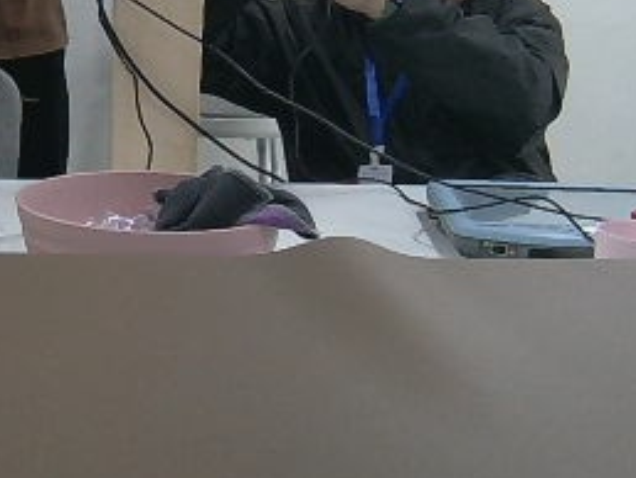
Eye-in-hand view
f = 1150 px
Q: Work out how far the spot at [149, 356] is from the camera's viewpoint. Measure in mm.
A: Approx. 506 millimetres
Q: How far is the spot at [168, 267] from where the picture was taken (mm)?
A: Approx. 645 millimetres
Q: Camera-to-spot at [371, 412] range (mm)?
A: Approx. 467 millimetres
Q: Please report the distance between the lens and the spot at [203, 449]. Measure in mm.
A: Approx. 419 millimetres
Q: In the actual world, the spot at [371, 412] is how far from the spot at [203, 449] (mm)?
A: Approx. 80 millimetres
